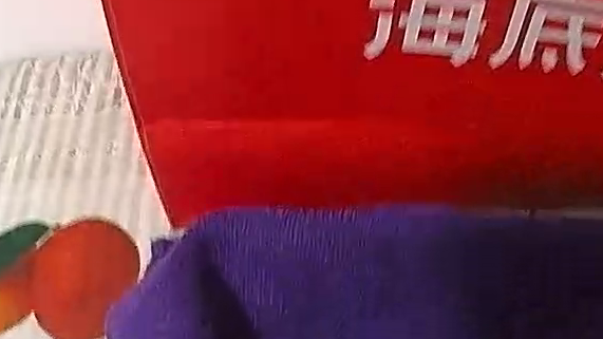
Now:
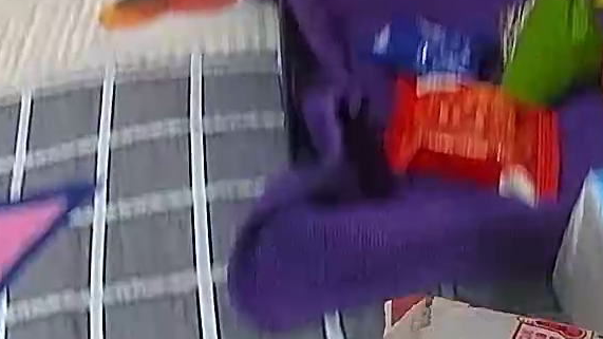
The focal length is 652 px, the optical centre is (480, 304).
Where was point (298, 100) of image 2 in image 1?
out of view
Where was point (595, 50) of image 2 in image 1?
out of view
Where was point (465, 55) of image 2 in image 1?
out of view
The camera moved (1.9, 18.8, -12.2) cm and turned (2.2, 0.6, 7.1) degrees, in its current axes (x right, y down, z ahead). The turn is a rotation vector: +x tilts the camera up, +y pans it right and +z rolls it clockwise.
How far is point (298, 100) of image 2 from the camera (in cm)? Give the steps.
Match in image 1: out of view, so can't triangulate
Depth by eye ≈ 22.9 cm
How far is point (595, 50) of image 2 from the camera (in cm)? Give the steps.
Match in image 1: out of view, so can't triangulate
Depth by eye ≈ 27.5 cm
